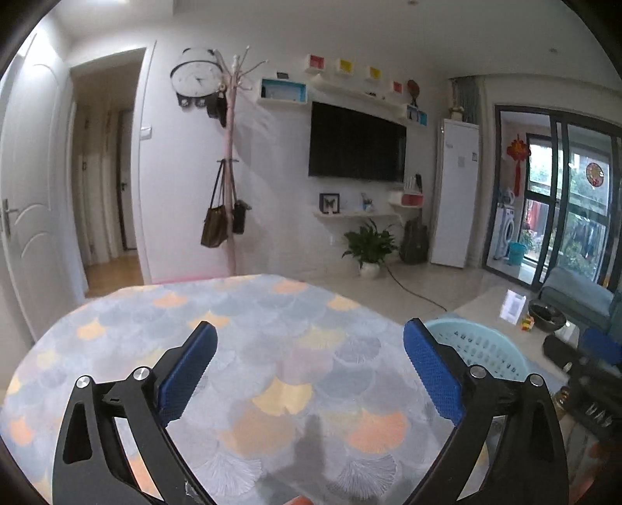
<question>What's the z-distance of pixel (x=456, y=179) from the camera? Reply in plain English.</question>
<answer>Its depth is about 2.17 m.</answer>
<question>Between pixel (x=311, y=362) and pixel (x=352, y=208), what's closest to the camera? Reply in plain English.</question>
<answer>Pixel (x=311, y=362) is nearer the lens.</answer>
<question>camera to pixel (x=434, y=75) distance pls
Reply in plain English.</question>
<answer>Looks like 2.05 m.</answer>
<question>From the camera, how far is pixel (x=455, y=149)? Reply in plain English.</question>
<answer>Roughly 2.07 m.</answer>
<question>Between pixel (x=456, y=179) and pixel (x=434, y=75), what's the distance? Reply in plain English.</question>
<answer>approx 1.43 m</answer>
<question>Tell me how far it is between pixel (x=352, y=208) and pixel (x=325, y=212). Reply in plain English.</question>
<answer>My estimate is 0.31 m.</answer>
